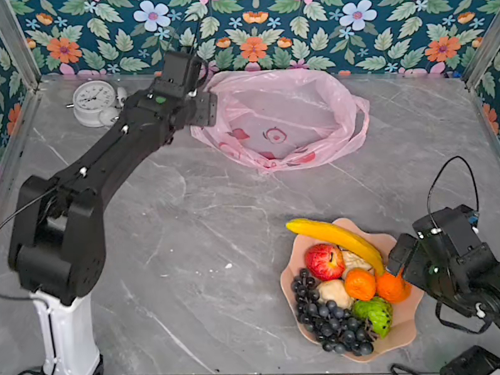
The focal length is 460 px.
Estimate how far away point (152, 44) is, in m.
1.189
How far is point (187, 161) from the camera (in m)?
1.063
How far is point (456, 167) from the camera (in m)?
1.062
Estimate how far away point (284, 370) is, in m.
0.796
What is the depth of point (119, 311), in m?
0.859
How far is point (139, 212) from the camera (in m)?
0.985
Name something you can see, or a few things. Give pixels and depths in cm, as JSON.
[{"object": "fake purple grapes", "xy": [336, 328], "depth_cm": 74.9}, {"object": "fake beige garlic bulb", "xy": [334, 289], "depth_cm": 81.7}, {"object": "fake red apple", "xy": [326, 260], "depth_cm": 84.1}, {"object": "fake green apple", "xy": [379, 312], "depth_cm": 77.3}]
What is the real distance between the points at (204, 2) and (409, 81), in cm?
58.7
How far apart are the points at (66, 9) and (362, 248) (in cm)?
84.8
